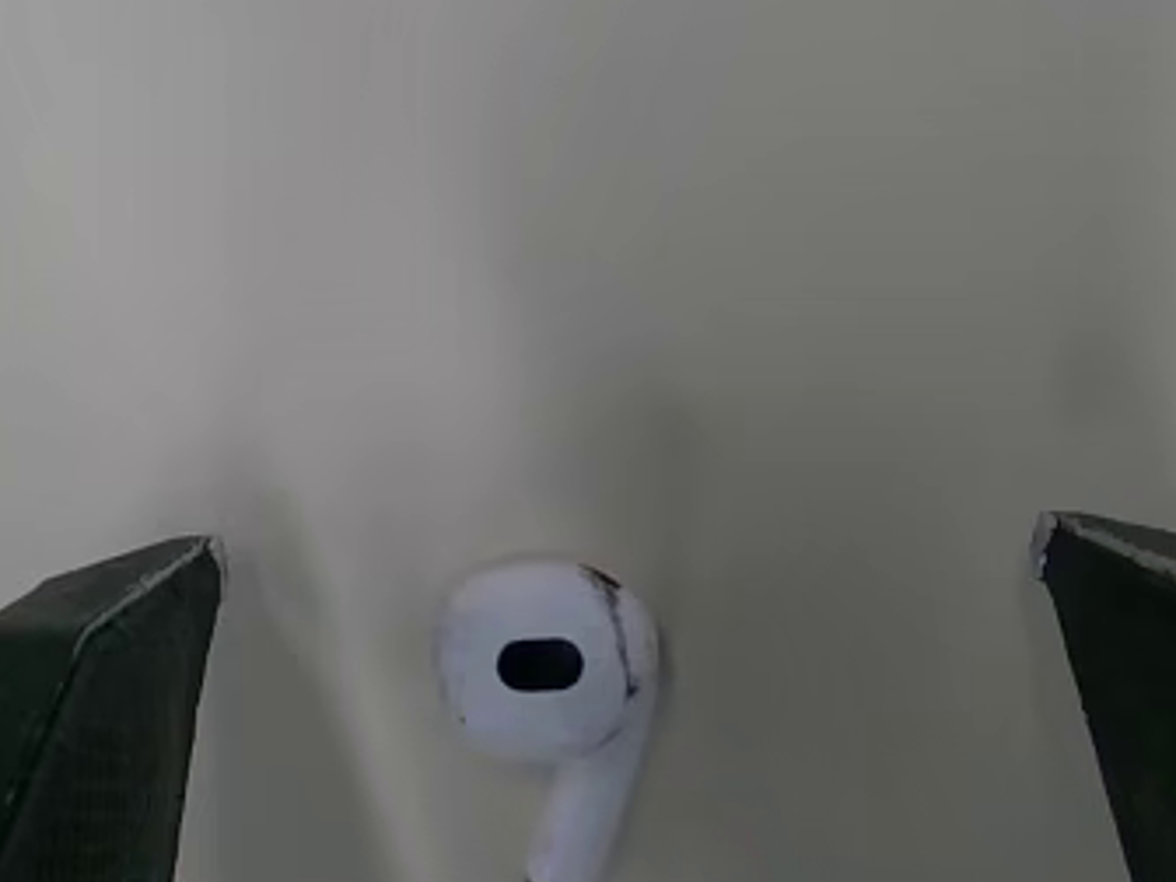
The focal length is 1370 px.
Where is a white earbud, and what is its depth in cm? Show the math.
Position in the image: (547, 649)
Edges: (496, 753), (656, 682)
Size in the image = sqrt((656 - 496)^2 + (753 - 682)^2) = 175 px
Physical size: about 1.3 cm
Distance from the camera = focal length * physical size / size in the image = 1370 * 1.3 / 175 = 10.2 cm
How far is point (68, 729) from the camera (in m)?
0.071
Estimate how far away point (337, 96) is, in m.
0.096
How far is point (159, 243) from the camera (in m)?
0.098
